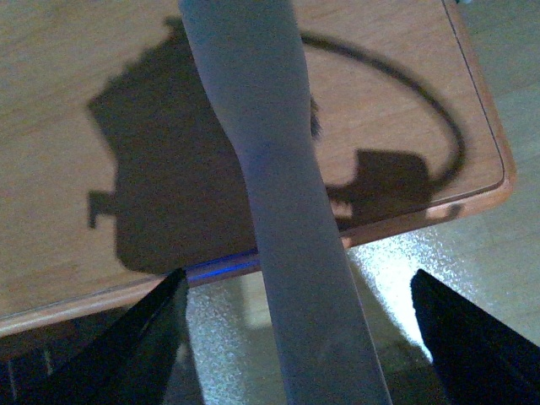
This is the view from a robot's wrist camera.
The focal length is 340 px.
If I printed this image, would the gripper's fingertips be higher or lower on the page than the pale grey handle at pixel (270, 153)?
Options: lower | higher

lower

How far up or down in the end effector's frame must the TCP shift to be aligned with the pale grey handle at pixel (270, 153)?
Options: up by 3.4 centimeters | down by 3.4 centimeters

up by 3.4 centimeters

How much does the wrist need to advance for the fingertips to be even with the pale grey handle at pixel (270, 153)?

1.7 centimeters

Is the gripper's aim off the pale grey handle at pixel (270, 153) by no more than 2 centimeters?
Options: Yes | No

No

